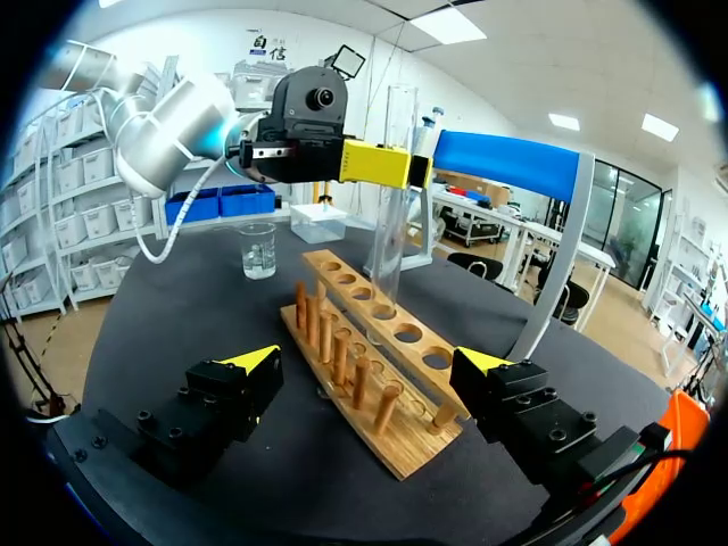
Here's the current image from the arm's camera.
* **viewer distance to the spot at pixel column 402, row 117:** 13 cm
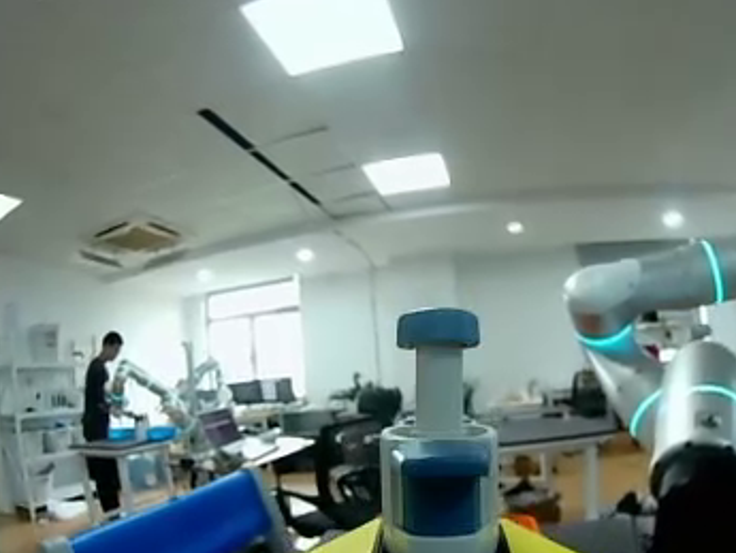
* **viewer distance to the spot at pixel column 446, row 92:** 250 cm
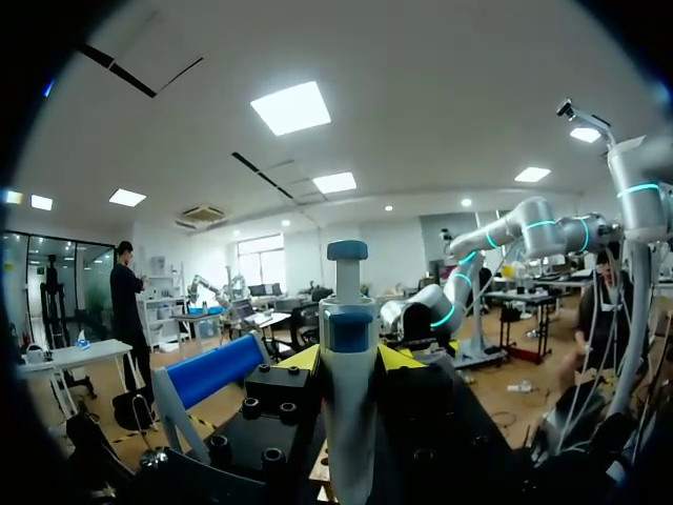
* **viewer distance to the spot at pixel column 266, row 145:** 213 cm
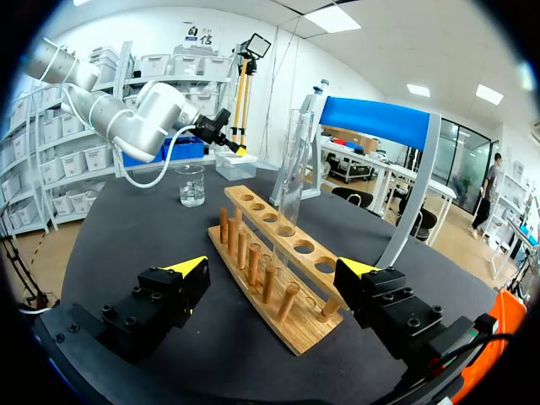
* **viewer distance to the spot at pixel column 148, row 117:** 28 cm
